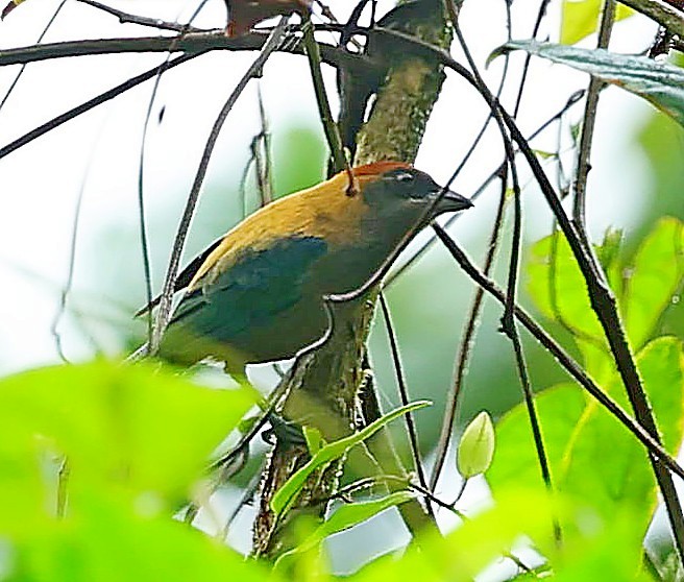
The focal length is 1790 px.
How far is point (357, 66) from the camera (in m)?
0.612
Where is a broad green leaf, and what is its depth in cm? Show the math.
Location: (596, 440)
Edges: (494, 490), (682, 396)
Size in the image = √((682 - 494)² + (490 - 396)²) = 210 px
Actual size ≈ 6.2 cm
Depth = focal length × actual size / size in the image = 1790 × 6.2 / 210 = 52.8 cm
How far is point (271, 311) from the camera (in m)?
0.718
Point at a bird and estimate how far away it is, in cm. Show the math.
Location: (295, 264)
Edges: (161, 358), (430, 176)
Size in the image = √((430 - 161)² + (358 - 176)²) = 325 px
Actual size ≈ 13.1 cm
Depth = focal length × actual size / size in the image = 1790 × 13.1 / 325 = 72.2 cm
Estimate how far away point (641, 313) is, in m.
0.594
